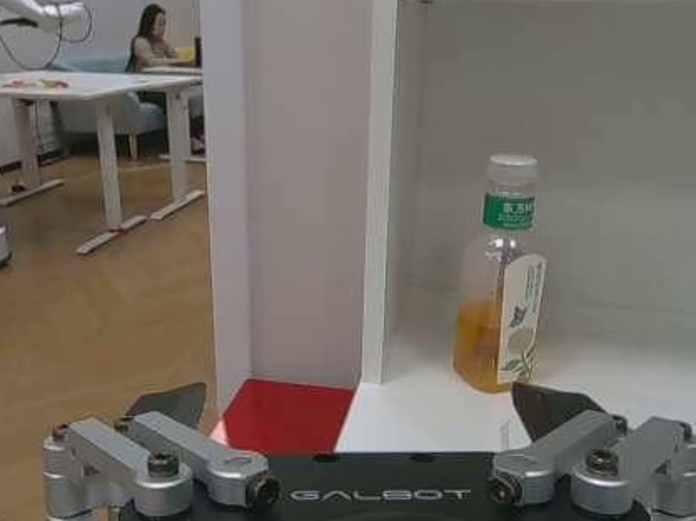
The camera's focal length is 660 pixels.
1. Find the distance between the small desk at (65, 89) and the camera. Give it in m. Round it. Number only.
3.0
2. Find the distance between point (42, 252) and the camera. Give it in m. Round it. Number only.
3.0
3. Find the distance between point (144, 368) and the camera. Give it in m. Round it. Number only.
2.1
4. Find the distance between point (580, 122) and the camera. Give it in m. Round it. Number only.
0.7
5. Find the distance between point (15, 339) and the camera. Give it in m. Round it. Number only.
2.2
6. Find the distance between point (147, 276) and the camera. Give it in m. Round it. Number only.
2.8
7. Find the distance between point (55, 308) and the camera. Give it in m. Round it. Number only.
2.4
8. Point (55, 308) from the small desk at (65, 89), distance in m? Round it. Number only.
1.1
